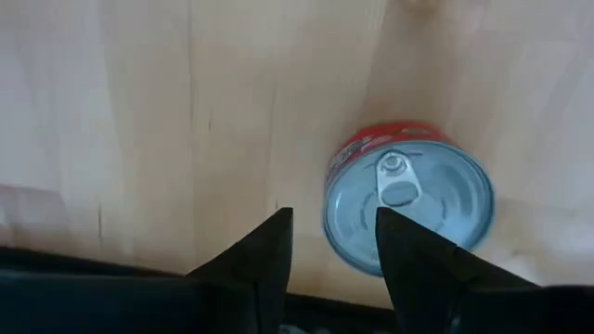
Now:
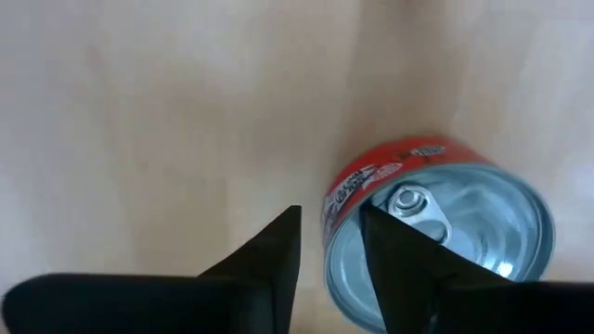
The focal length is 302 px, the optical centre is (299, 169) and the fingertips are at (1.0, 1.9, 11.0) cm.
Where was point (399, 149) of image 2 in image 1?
[394, 127]
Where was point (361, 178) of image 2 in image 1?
[361, 144]
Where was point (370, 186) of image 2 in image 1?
[366, 150]
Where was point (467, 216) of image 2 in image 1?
[433, 182]
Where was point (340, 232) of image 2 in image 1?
[337, 182]
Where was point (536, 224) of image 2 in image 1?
[484, 194]
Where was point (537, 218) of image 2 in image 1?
[485, 189]
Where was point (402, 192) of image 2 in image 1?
[389, 157]
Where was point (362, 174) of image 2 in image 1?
[362, 141]
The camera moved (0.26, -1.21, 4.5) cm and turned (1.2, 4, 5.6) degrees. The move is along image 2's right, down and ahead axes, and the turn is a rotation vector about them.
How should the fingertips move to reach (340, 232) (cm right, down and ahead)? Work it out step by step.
Match in image 1: (337, 182)
Lens distortion: small
Without the rotation = (337, 182) rotated by (-1.2, -4, -5.6) degrees = (317, 186)
Disparity in y = 186 − 232 = -46 px
Pixels from centre = 186 − 169 = 17 px
Depth = (focal length × move down − pixels from centre × move ahead) / disparity = (302 × (-1.21) − 17 × 4.5) / (-46) = (-365.42 − 76.5) / (-46) = -441.92 / (-46) = 9.6 cm
Right of the camera = (x − centre x) × depth / focal length = (340 − 299) × 9.6 / 302 = 1.3 cm
Down from the camera = (y − centre y) × depth / focal length = (232 − 169) × 9.6 / 302 = 2.0 cm
From the fingertips = (right, down, depth) − fingertips = (1.3, 2.0, 9.6) − (1.0, 1.9, 11.0) = (0.3, 0.1, -1.4) cm
Between the fingers? yes
